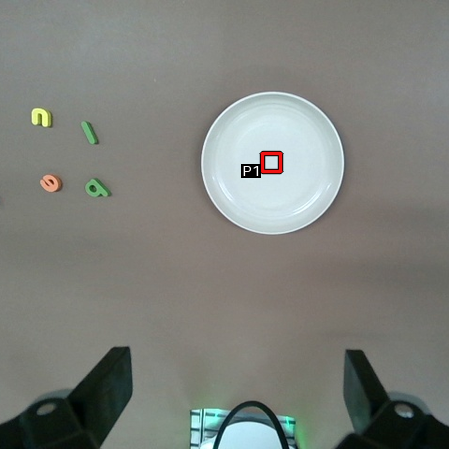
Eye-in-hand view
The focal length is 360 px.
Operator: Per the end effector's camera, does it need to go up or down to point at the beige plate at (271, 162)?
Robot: up
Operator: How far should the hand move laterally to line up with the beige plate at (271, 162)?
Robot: right by 2.4 cm
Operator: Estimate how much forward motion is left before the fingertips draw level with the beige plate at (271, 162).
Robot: 37.1 cm
